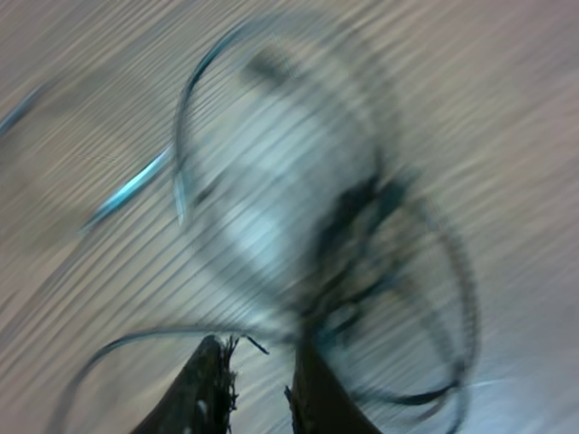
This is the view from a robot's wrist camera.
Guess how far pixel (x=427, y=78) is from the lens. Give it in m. The camera is 0.266 m from pixel (x=427, y=78).
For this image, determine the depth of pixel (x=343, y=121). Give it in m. Estimated at 0.270 m.
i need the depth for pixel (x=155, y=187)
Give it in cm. 27.7 cm.
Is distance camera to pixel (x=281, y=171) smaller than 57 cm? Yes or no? Yes.
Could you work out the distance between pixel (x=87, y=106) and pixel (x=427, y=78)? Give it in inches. That's roughly 9.5 in.
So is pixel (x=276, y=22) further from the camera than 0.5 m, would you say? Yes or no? No.
